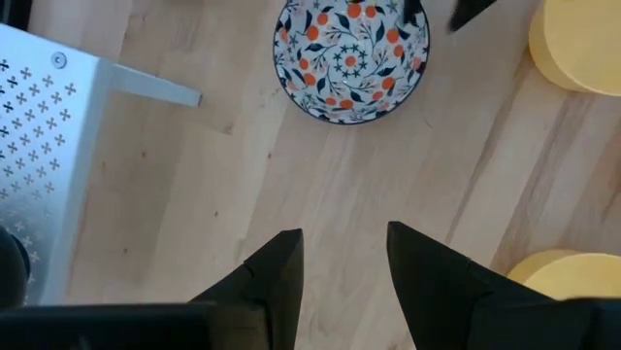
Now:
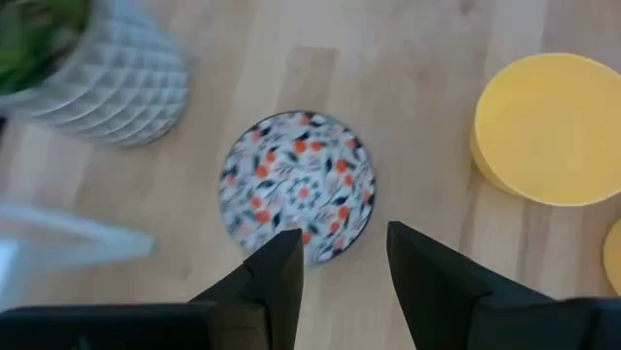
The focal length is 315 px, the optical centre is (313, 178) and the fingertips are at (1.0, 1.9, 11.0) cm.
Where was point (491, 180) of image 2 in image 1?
[540, 68]
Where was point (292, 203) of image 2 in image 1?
[337, 70]
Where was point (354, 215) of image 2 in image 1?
[399, 83]
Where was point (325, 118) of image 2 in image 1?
out of view
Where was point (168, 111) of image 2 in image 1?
out of view
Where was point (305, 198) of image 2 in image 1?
[350, 67]
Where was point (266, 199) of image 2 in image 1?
[313, 63]
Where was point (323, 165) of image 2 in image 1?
[373, 34]
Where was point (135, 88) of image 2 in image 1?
out of view
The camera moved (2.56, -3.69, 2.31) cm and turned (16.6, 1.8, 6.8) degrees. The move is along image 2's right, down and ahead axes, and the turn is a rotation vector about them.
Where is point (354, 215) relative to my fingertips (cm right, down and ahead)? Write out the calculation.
In image 1: (399, 83)
Lens distortion: small
Corrected for the turn = (399, 83) rotated by (-16.6, -1.8, -6.8) degrees = (379, 169)
Parallax in y = 169 - 215 = -46 px
Pixels from centre = 169 - 178 = -9 px
Depth = (focal length · move down - pixels from centre · move ahead) / parallax = (315 · (-3.69) - (-9) · 2.31) / (-46) = (-1162.35 - (-20.79)) / (-46) = -1141.56 / (-46) = 24.8 cm
Right of the camera = (x - centre x) · depth / focal length = (354 - 313) · 24.8 / 315 = 3.2 cm
Down from the camera = (y - centre y) · depth / focal length = (215 - 178) · 24.8 / 315 = 2.9 cm
From the fingertips = (right, down, depth) - fingertips = (3.2, 2.9, 24.8) - (1.0, 1.9, 11.0) = (2.2, 1.0, 13.8) cm
Between the fingers? no
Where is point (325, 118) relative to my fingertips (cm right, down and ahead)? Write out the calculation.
In image 1: out of view, so can't triangulate
Depth ≈ 26.5 cm
Right of the camera = (x - centre x) · depth / focal length = (325 - 313) · 26.5 / 315 = 1.0 cm
Down from the camera = (y - centre y) · depth / focal length = (118 - 178) · 26.5 / 315 = -5.0 cm
From the fingertips = (right, down, depth) - fingertips = (1.0, -5.0, 26.5) - (1.0, 1.9, 11.0) = (0.0, -6.9, 15.5) cm
Between the fingers? no
